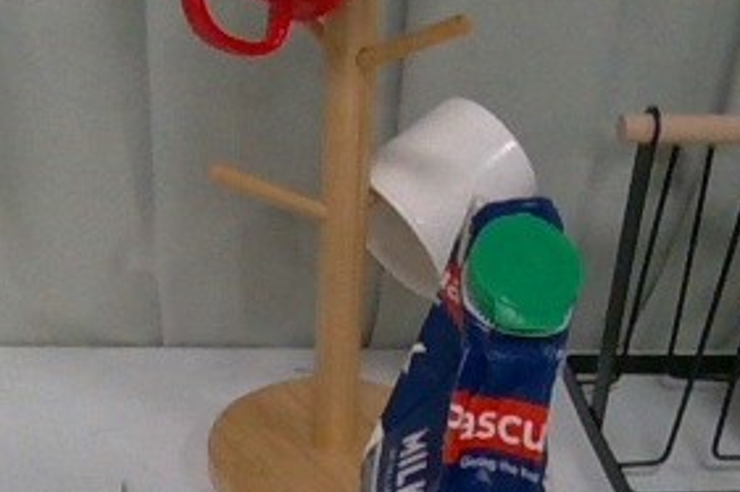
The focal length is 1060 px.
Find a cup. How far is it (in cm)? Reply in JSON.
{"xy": [454, 159], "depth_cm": 46.7}
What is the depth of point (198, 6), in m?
0.378
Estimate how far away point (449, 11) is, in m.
0.506
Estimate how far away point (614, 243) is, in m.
0.594
